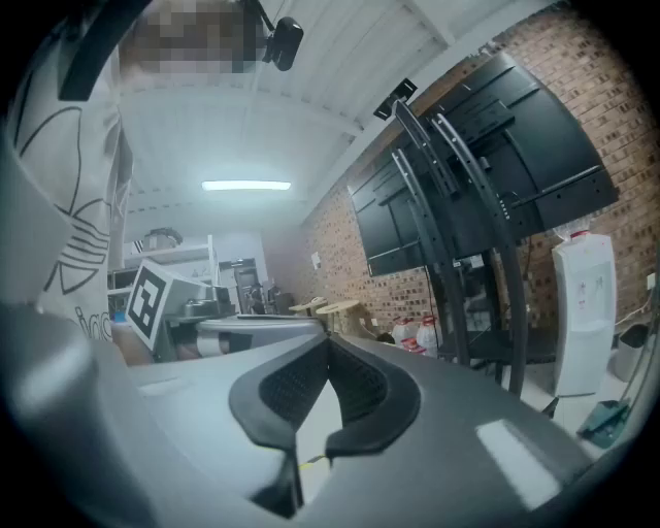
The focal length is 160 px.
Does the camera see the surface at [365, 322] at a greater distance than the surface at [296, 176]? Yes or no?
no
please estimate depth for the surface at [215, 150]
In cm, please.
137 cm
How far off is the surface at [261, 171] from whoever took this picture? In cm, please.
202 cm
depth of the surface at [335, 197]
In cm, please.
218 cm
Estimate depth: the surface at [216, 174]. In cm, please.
174 cm
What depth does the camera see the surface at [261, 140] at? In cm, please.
152 cm
